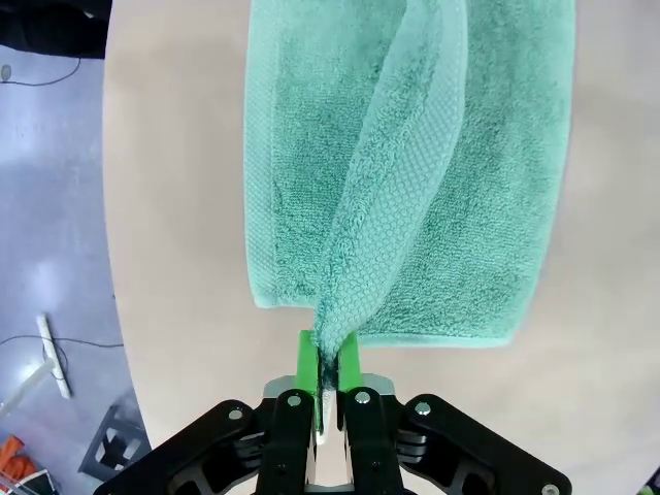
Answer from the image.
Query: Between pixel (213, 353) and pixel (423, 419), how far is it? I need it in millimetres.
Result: 187 mm
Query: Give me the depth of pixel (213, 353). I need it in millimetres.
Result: 247 mm
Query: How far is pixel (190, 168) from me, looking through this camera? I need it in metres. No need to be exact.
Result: 0.20 m
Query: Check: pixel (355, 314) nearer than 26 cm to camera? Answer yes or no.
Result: Yes
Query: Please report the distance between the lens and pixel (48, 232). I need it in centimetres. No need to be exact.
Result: 124 cm
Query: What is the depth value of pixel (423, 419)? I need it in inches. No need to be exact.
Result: 4 in
